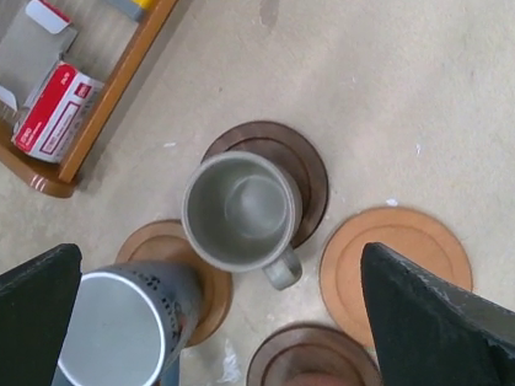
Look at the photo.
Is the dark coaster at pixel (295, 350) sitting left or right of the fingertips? right
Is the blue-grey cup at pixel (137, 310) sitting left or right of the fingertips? left
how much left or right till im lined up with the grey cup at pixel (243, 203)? right: 0.008 meters
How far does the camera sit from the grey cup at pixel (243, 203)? ~0.319 meters
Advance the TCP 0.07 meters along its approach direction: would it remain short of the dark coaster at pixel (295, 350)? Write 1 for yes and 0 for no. 0
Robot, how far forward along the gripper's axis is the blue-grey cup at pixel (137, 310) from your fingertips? ~0.032 meters
